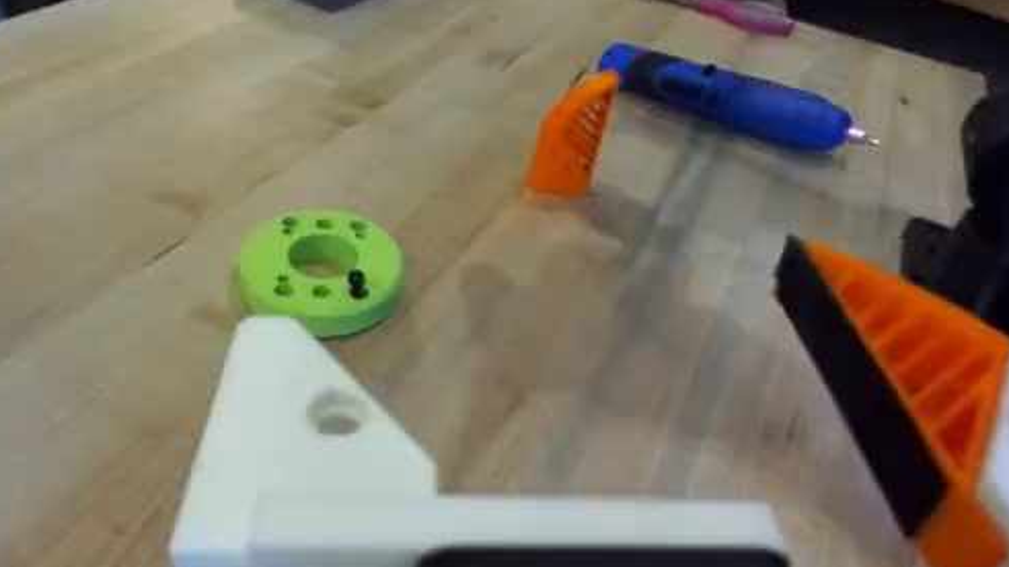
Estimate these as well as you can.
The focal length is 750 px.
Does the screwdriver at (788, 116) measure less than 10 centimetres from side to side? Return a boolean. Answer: true
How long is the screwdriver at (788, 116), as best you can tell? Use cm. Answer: 24.9 centimetres
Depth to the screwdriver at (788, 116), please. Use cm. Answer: 58.9 centimetres
